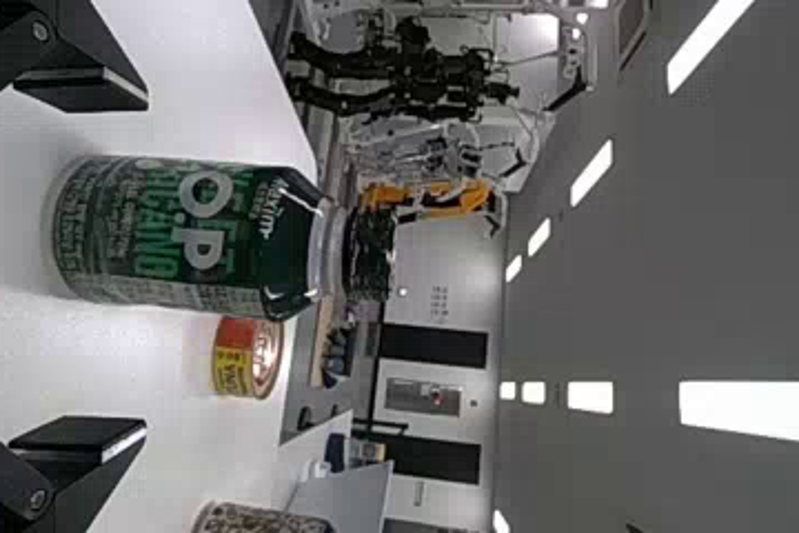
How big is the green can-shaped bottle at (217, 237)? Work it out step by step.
Real size ≈ 11.7 cm
Edge pixels: (55, 221), (342, 250)
Size in the image = √((342 - 55)² + (250 - 221)²) = 288 px
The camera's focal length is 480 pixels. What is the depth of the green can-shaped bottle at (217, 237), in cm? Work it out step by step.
Depth = focal length × real size / size in the image = 480 × 11.7 / 288 = 19.5 cm
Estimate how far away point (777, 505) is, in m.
2.324
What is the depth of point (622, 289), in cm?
449.5
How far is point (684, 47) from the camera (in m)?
3.731
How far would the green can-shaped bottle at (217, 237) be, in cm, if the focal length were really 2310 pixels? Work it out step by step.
Depth = focal length × real size / size in the image = 2310 × 11.7 / 288 = 93.8 cm
